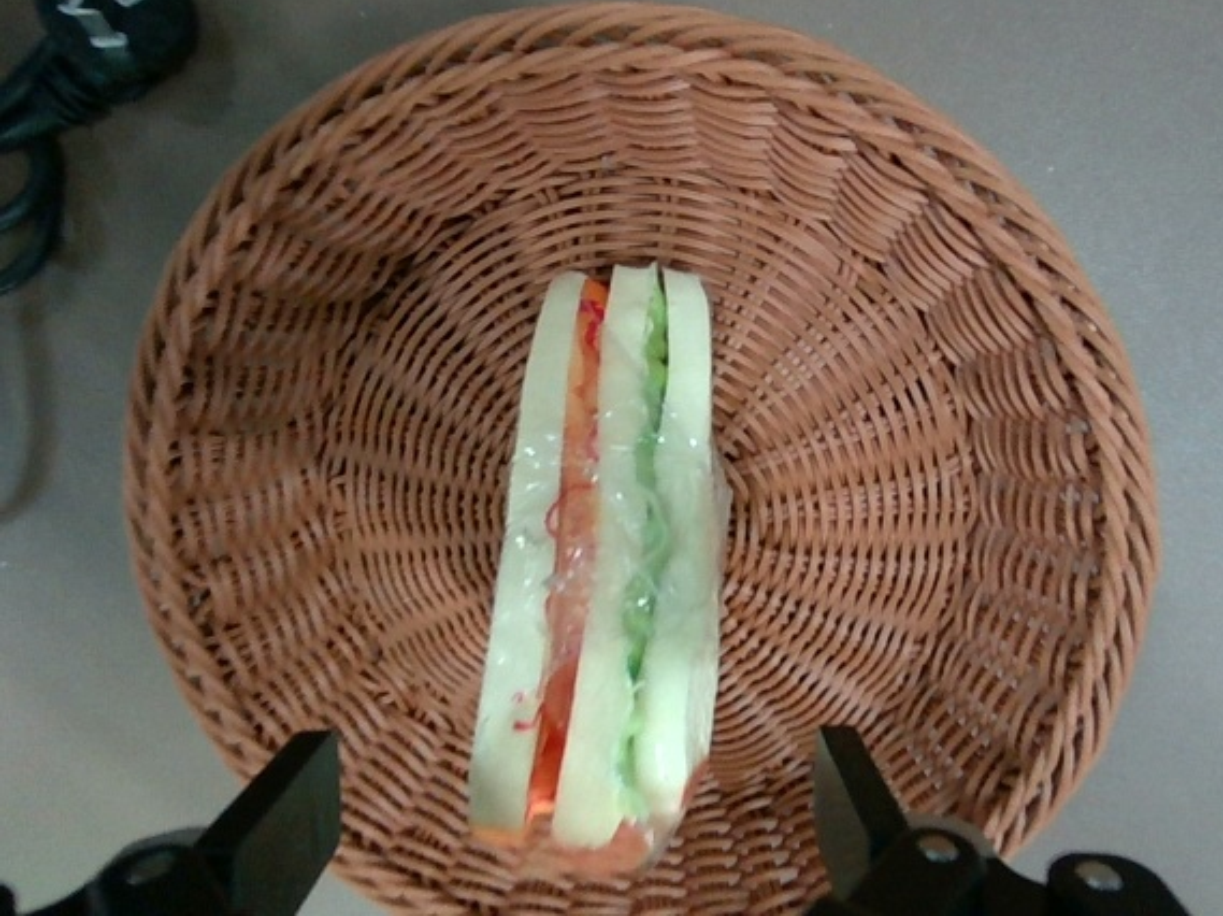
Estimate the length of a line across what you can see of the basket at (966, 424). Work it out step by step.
Actual size ~ 28.3 cm
Edges: (125, 459), (1150, 459)
Size in the image = 1150 - 125 = 1025 px
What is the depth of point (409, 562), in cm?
28.2
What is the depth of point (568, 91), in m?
0.225
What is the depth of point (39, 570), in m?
0.316
